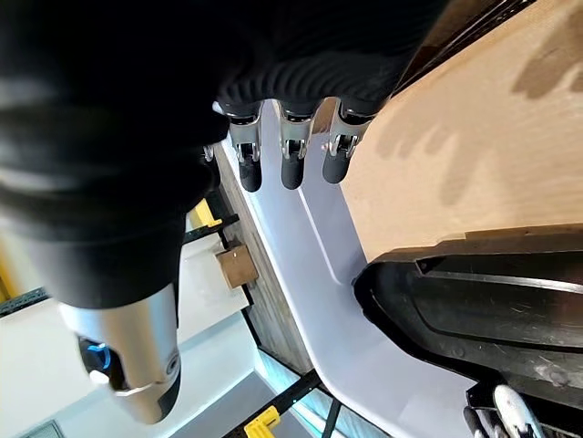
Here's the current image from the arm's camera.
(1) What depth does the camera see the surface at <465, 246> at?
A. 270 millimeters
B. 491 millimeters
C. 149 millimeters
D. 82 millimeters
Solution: A. 270 millimeters
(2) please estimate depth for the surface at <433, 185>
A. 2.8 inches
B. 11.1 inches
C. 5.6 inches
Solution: B. 11.1 inches
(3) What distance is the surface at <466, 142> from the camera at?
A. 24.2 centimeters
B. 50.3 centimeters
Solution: A. 24.2 centimeters
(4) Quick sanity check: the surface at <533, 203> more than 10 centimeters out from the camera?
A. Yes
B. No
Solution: A. Yes
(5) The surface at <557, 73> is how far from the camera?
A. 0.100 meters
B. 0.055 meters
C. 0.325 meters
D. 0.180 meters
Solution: D. 0.180 meters
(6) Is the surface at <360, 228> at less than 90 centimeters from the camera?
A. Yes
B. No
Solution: A. Yes
